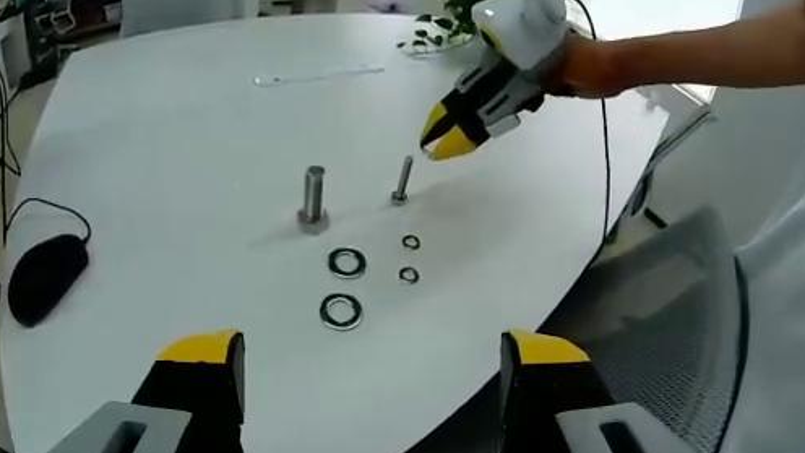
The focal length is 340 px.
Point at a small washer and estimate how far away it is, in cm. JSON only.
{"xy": [336, 299], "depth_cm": 28.6}
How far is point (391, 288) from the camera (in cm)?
30.5
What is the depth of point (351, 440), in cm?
19.2
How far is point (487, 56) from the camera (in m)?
0.319
